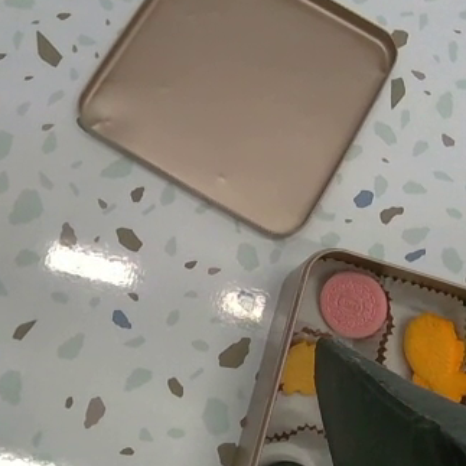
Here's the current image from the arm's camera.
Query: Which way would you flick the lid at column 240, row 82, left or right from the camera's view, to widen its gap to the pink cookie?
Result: left
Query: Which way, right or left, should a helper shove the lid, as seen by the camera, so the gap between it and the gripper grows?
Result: right
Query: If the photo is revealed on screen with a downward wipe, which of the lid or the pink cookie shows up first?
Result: the lid
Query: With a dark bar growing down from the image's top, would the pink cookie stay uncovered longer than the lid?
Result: yes
